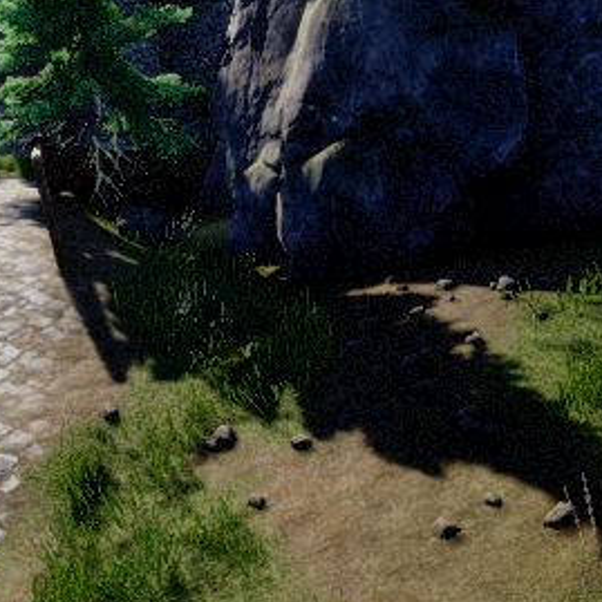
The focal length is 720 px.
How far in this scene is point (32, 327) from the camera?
10.4 m

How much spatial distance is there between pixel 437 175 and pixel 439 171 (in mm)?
91

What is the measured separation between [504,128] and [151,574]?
8.99m

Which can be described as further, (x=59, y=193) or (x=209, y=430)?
(x=59, y=193)

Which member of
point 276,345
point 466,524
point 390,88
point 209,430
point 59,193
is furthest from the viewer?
point 59,193

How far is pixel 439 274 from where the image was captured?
1146 cm

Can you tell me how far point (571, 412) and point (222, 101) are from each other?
11465 millimetres

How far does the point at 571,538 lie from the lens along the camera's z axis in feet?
19.3

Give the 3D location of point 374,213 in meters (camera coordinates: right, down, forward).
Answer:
(1.20, -1.55, 12.29)

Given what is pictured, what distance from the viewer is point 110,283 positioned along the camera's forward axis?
12.0 metres

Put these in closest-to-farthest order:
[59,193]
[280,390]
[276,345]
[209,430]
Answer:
[209,430], [280,390], [276,345], [59,193]

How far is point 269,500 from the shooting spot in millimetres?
6915

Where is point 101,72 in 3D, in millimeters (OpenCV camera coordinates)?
(-4806, -5500, 16169)

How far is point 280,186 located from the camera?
13657 millimetres

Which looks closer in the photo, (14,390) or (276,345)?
(14,390)

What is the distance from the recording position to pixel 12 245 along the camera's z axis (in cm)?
1296

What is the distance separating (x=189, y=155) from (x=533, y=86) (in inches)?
501

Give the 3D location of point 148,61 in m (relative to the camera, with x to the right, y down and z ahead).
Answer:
(-6.74, -10.58, 29.78)

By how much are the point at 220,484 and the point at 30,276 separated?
619 centimetres

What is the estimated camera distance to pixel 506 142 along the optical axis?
12.0m

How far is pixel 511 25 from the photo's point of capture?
40.5 feet

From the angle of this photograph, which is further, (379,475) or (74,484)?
(74,484)

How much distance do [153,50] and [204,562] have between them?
91.1 ft
